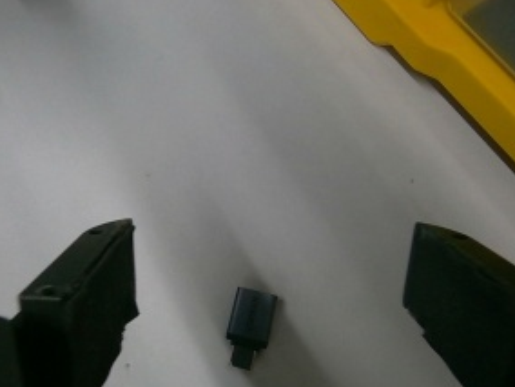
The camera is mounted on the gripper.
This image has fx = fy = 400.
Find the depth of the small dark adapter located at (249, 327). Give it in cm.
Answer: 13.3 centimeters.
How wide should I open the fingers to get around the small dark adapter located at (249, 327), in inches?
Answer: Around 0.5 inches, I'd say.
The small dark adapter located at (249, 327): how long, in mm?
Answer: It's about 26 millimeters long.
